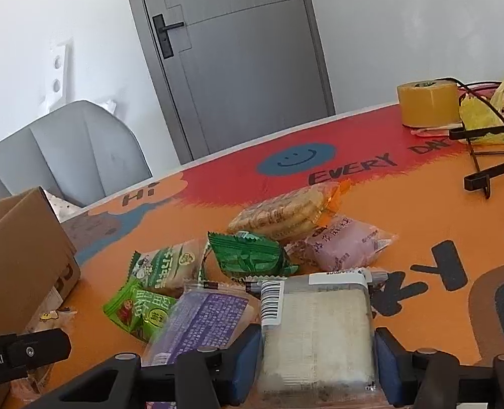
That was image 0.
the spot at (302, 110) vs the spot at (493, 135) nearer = spot at (493, 135)
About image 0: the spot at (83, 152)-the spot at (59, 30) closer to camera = spot at (83, 152)
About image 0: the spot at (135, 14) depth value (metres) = 1.6
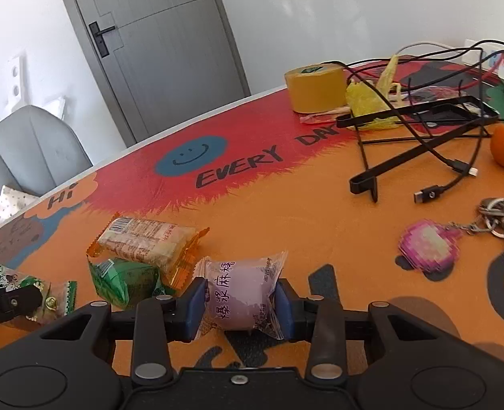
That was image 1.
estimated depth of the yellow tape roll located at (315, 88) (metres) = 0.3
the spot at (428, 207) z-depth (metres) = 0.2
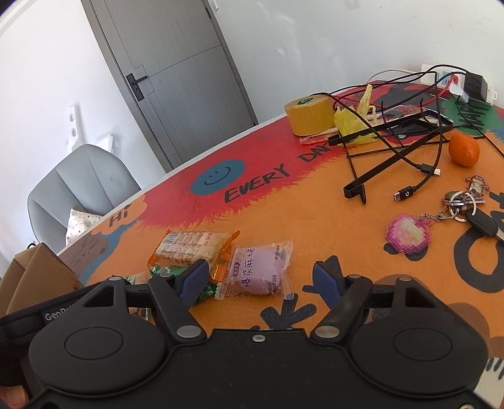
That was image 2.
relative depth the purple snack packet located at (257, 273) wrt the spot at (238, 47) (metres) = -1.2
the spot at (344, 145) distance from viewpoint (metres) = 0.3
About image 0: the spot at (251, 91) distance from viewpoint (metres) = 1.9
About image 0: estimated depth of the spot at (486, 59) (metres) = 0.7
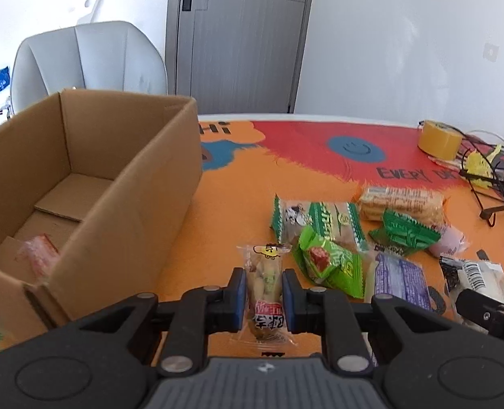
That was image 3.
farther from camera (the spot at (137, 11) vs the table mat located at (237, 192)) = spot at (137, 11)
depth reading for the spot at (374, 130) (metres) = 0.5
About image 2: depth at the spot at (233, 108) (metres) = 1.8
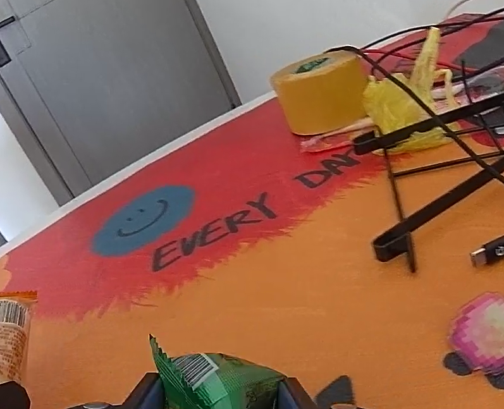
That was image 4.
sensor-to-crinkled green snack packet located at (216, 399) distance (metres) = 0.1
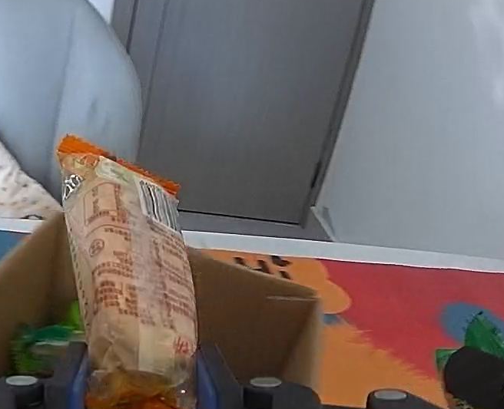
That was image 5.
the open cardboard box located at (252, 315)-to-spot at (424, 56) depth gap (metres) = 1.3
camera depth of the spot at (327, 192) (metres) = 2.2
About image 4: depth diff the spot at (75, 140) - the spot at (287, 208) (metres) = 1.5
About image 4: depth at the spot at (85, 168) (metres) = 1.8
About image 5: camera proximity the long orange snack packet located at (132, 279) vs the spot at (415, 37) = long orange snack packet located at (132, 279)
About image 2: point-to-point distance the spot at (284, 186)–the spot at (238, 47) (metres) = 1.5
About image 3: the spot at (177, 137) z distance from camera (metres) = 0.2
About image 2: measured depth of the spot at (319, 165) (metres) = 0.3
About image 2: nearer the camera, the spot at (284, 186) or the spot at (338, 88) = spot at (284, 186)
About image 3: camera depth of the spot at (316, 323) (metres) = 0.1
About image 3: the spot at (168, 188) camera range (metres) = 0.2
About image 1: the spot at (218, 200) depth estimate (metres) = 0.3
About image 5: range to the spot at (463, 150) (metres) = 1.4
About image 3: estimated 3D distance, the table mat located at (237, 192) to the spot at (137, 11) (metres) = 1.7
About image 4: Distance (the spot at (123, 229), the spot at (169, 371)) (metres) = 0.3
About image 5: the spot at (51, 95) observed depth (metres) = 0.9
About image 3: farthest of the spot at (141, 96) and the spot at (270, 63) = spot at (270, 63)
